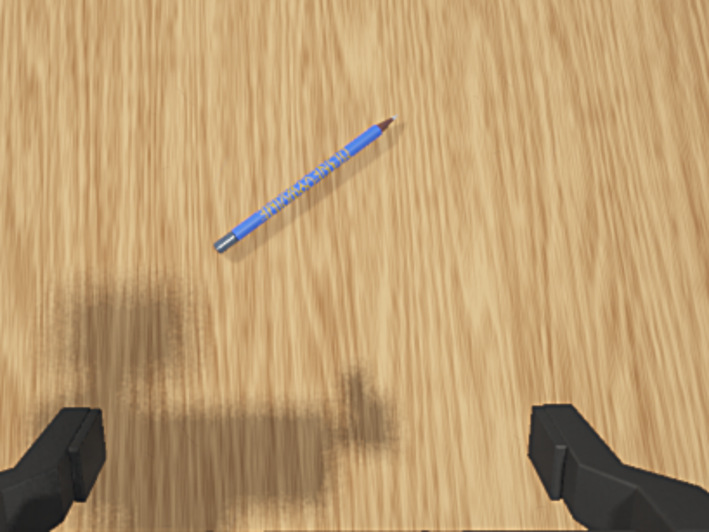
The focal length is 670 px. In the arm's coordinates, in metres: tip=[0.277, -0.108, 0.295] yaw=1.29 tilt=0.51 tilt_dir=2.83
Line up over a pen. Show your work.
Pen: pixel (300, 186)
Going straight down, the gripper lands at: (308, 399)
Gap right in the picture: about -0.003 m
Gap up in the picture: about 0.124 m
Picture right, in the arm's axes = (cos(yaw), sin(yaw)) = (cos(1.29), sin(1.29)) = (0.277, 0.961)
Picture up, in the arm's axes = (-sin(yaw), cos(yaw)) = (-0.961, 0.277)
Move = gap right * picture right + gap up * picture up = -0.003 * (0.277, 0.961) + 0.124 * (-0.961, 0.277) = (-0.120, 0.031) m
Goal = tip + move = (0.277, -0.108) + (-0.120, 0.031) = (0.157, -0.077) m
Length of the move = sqrt((-0.120)^2 + 0.031^2) = 0.124 m
Lined up already (within 0.02 m)? 0.124 >= 0.02, so no
